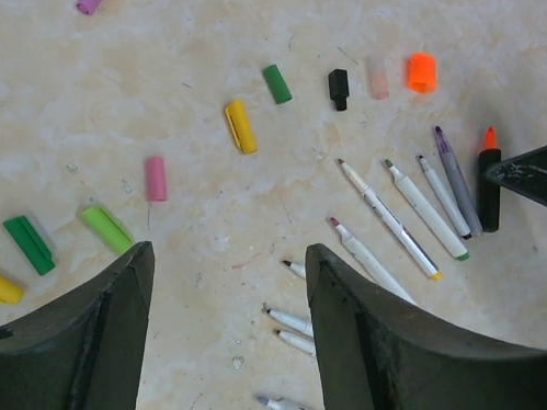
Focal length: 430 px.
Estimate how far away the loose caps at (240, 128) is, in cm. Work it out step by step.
Physical size ≈ 4.2 cm
Edges: (231, 101), (249, 153)
Apparent size = √((249 - 231)² + (153 - 101)²) = 55 px
Depth = focal length · physical size / apparent size = 430 · 4.2 / 55 = 32.8 cm
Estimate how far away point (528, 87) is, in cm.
44.8
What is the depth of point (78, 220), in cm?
28.5
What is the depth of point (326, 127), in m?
0.359
